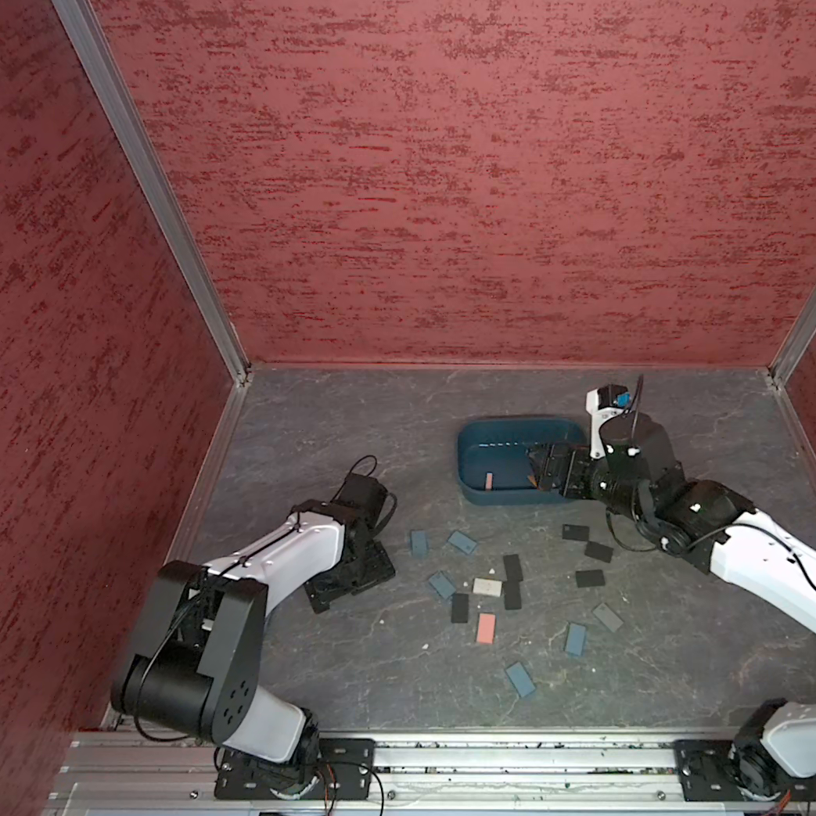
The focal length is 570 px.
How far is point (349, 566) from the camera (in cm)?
74.1
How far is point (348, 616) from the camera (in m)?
0.890
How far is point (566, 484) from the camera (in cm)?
69.3
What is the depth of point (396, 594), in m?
0.915
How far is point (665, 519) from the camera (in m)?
0.566
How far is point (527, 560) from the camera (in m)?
0.953
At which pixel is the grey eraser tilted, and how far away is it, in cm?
(602, 612), 89.1 cm
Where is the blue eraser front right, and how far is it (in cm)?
(576, 634), 86.6 cm
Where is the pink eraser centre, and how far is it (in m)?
(487, 622), 0.881 m
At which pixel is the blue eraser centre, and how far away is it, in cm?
(442, 586), 91.7 cm
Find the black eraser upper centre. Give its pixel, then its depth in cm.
(512, 562), 94.8 cm
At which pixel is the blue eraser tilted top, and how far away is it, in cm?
(461, 541), 96.9 cm
